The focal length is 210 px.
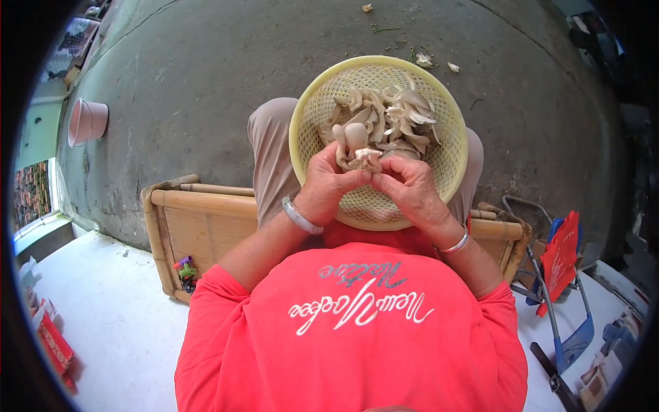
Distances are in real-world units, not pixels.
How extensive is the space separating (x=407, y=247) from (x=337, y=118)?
26.3 centimetres

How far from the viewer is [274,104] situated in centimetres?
32.0

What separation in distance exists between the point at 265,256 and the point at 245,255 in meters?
0.029

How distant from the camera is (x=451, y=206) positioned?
1.151 feet

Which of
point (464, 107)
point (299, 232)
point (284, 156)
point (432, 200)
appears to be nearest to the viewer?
point (432, 200)

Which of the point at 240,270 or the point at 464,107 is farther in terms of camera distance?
the point at 464,107

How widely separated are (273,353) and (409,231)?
272 mm

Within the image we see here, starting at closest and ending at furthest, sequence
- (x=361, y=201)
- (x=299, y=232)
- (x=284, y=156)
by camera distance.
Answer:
(x=299, y=232) < (x=284, y=156) < (x=361, y=201)

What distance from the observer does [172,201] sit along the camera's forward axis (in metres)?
0.491

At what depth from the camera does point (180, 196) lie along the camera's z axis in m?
0.490

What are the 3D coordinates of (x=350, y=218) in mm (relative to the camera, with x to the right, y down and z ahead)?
(20, 13, 337)

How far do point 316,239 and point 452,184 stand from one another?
0.791ft

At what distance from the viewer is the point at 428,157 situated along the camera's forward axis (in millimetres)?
387

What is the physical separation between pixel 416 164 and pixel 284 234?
0.636ft

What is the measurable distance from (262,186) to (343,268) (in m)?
0.224

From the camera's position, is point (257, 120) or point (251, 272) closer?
point (251, 272)

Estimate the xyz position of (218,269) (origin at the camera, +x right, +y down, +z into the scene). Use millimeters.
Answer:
(-172, 85, 261)

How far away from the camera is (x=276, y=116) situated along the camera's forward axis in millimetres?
315

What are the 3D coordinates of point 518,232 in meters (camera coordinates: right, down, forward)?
(0.612, 0.074, 0.527)

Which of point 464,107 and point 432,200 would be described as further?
point 464,107

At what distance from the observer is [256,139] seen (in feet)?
1.102

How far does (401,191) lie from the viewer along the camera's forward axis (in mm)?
252

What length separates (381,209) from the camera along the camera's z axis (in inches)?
14.88
